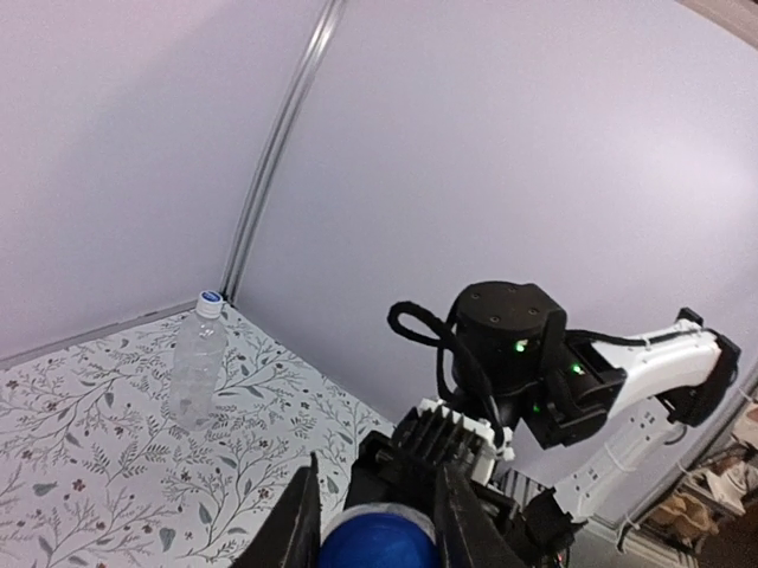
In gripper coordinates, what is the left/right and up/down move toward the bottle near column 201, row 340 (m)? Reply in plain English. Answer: To line the gripper up with the bottle near column 201, row 340 in its own frame, it should move 0.22 meters to the left and 0.18 meters down.
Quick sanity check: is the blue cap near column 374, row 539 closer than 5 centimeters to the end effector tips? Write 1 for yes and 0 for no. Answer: 1
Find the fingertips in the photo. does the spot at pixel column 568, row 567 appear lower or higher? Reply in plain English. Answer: In the photo, the spot at pixel column 568, row 567 appears lower than the fingertips.
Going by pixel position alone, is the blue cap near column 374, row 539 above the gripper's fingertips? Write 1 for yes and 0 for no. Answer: 0.
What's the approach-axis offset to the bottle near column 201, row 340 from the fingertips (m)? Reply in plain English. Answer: Only counting the approach direction, the bottle near column 201, row 340 is forward of the fingertip plane by 0.33 meters.
